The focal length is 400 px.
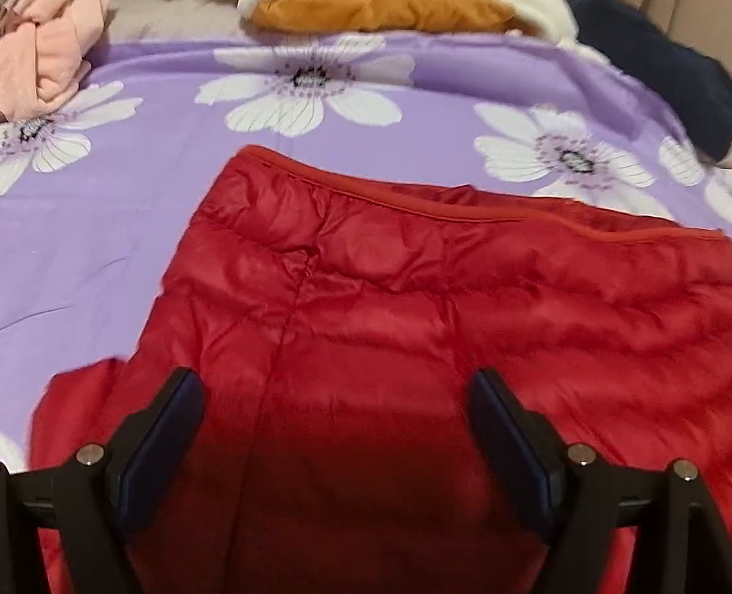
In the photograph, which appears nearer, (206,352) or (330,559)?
(330,559)

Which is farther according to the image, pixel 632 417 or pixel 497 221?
pixel 497 221

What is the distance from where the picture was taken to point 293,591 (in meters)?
0.085

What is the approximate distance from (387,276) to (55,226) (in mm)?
232

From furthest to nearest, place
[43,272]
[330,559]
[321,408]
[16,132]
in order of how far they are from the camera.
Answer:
[16,132] > [43,272] > [321,408] > [330,559]

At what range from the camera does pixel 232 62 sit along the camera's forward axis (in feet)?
1.159

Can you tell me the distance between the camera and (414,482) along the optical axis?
10.3 centimetres

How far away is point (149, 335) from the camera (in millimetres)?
117

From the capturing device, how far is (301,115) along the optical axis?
319 millimetres

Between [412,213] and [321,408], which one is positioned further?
[412,213]

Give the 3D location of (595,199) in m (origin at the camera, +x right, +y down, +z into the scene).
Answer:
(0.198, -0.079, 0.299)

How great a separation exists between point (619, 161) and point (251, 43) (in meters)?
0.409

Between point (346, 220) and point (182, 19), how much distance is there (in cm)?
41.6

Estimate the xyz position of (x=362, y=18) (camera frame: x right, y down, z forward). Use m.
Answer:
(0.001, -0.275, 0.333)

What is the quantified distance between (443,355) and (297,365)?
45 mm

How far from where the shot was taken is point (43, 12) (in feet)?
0.850

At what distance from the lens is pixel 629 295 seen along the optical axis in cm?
14.2

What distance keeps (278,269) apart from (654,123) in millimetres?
507

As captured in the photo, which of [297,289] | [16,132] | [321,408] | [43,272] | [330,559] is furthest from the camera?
[16,132]

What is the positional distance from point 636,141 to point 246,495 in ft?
1.730

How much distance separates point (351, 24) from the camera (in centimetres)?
33.7

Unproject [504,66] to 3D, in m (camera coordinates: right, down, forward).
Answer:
(0.151, -0.239, 0.358)

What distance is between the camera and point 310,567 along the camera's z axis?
3.49 inches
